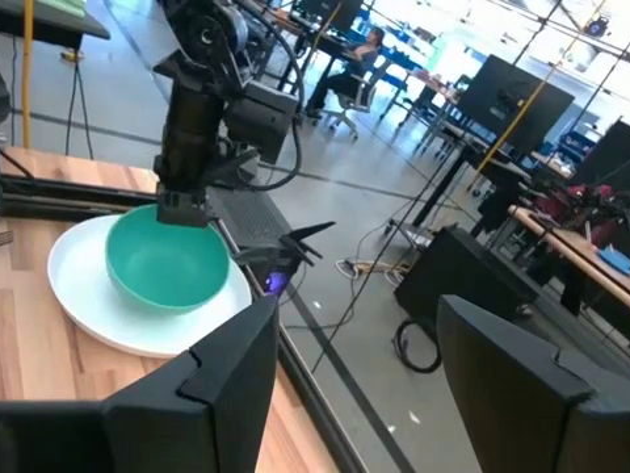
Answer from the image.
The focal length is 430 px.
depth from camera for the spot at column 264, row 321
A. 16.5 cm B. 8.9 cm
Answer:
B
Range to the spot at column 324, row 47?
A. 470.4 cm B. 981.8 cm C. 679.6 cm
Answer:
A
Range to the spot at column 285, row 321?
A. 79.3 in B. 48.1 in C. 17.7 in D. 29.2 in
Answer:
A
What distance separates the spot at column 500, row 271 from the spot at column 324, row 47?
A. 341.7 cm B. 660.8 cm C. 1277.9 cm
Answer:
A
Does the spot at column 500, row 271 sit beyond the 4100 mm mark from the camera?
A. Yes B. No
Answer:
B
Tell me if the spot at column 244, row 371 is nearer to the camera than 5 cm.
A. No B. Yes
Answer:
A
